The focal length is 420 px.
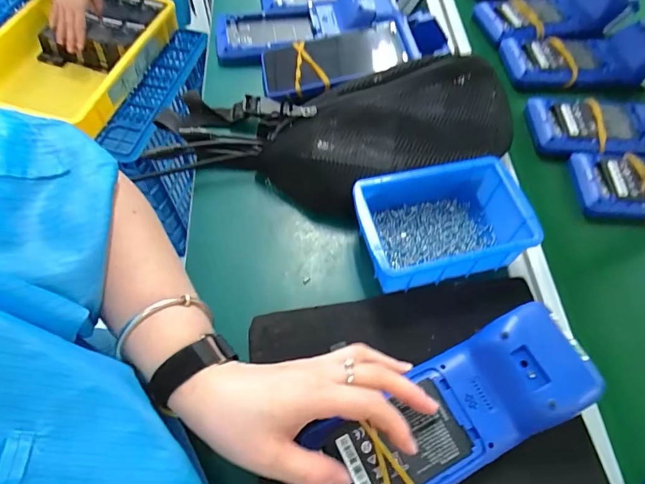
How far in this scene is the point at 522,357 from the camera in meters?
0.283

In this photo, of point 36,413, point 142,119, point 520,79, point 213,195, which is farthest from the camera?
point 142,119

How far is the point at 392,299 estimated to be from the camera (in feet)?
1.197

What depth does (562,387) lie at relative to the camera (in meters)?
0.272

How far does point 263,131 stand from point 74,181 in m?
0.189

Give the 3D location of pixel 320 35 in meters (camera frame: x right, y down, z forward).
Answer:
(-0.001, -0.248, 0.522)

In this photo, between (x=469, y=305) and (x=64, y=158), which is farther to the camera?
(x=469, y=305)

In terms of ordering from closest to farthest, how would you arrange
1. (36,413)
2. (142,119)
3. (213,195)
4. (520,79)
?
(36,413) < (213,195) < (520,79) < (142,119)

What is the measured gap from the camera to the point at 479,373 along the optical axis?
0.300 metres

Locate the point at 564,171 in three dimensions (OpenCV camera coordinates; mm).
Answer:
(280, -81, 470)

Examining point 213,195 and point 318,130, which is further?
point 213,195

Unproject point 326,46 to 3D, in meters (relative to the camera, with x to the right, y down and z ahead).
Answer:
(0.007, -0.227, 0.505)

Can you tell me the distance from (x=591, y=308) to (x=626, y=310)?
0.071 metres

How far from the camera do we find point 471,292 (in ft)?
1.200

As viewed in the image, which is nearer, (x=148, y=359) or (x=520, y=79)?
(x=148, y=359)

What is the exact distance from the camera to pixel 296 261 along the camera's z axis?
1.282 ft

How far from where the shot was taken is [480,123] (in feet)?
1.357

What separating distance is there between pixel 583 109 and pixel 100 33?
3.128ft

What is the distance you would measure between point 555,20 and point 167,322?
2.107ft

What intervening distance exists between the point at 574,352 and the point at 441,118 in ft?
0.806

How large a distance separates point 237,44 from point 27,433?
0.454 m

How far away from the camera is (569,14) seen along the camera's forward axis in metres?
0.583

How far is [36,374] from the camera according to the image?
0.193m
